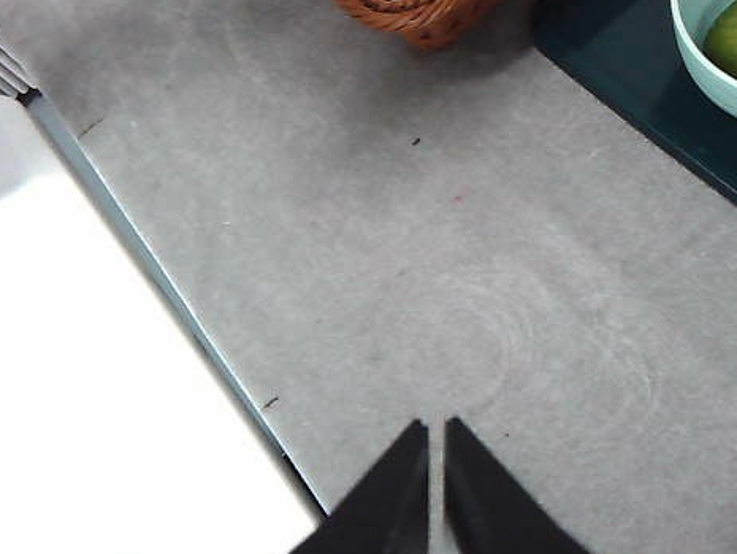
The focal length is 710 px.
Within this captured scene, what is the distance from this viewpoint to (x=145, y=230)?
42.1cm

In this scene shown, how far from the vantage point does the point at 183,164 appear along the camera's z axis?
1.415 ft

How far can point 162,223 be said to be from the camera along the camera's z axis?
42.0 cm

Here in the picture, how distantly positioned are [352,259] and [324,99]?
0.347 ft

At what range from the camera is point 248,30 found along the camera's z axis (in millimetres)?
456

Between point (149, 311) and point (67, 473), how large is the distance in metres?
0.089

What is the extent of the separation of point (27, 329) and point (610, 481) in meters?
0.319

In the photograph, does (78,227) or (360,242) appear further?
(78,227)

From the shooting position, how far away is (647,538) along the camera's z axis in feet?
0.941

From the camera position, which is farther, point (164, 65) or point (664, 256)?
point (164, 65)

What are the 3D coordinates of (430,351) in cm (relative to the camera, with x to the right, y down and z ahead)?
(3.0, 3.6, 34.3)

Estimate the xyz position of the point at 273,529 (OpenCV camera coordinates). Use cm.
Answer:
(-4.3, 11.5, 33.5)

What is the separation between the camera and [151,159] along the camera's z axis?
44.0 cm

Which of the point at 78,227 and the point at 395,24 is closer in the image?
the point at 395,24

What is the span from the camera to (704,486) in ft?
0.942

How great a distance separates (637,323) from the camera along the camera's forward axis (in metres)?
0.319

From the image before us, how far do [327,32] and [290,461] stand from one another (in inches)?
9.95
